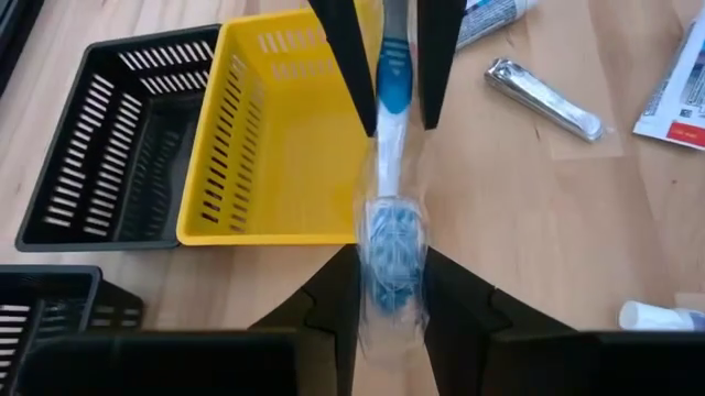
depth of the nail clipper located at (545, 99) - 22 centimeters
deeper object, point (271, 169) vs the white-and-blue toothbrush located at (388, 165) - point (271, 169)
point (611, 299) distance from lens - 19 centimeters
